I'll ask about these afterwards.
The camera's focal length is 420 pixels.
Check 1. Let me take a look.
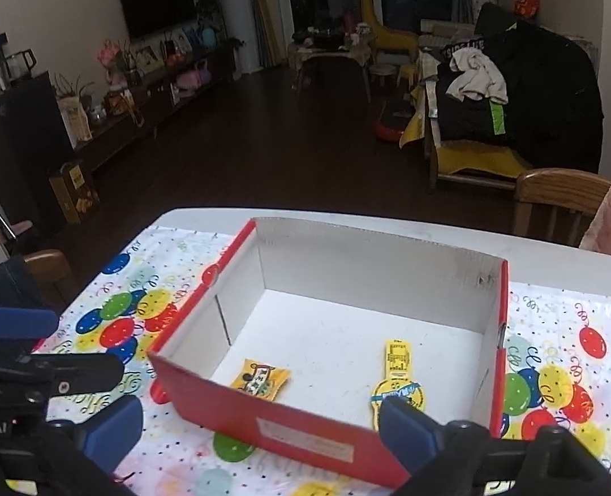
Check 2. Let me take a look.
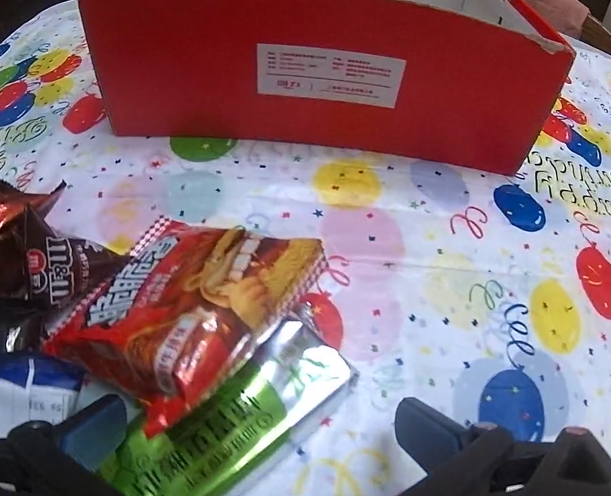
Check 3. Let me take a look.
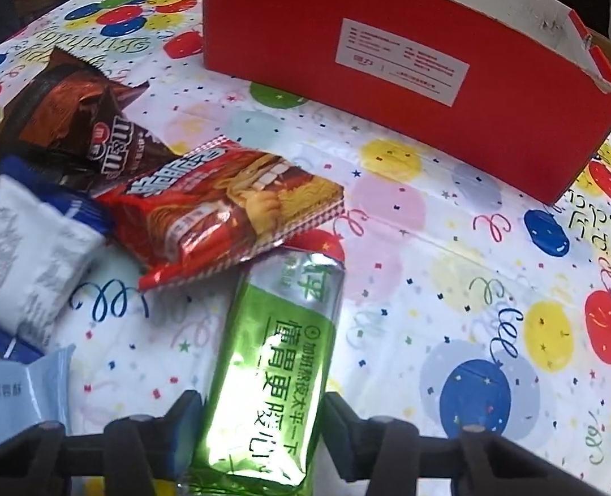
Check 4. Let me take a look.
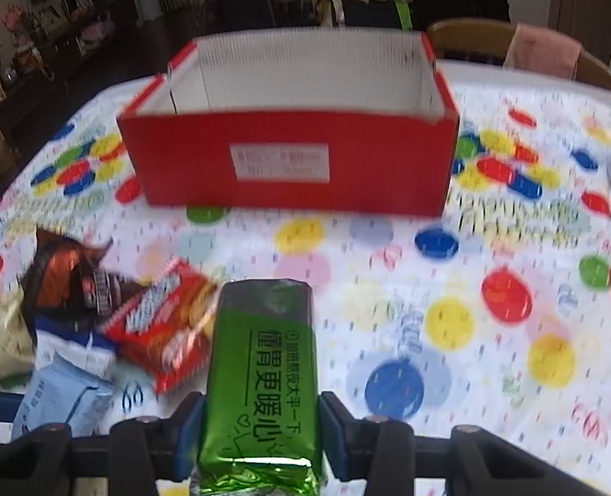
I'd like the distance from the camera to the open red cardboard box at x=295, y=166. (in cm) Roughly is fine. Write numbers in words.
Thirty-four centimetres
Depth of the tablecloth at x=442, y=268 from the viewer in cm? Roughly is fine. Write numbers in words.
Thirty-two centimetres
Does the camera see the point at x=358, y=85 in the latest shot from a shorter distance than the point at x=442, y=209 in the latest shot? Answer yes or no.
No
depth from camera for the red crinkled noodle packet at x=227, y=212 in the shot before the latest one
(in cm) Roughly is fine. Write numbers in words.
Sixteen centimetres
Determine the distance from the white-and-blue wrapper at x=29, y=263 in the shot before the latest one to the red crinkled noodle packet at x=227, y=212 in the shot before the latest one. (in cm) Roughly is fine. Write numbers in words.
Nine centimetres
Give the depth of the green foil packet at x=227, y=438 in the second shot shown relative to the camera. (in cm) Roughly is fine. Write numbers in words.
Fourteen centimetres
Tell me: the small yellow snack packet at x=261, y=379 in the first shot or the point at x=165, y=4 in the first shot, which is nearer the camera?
The small yellow snack packet at x=261, y=379 in the first shot
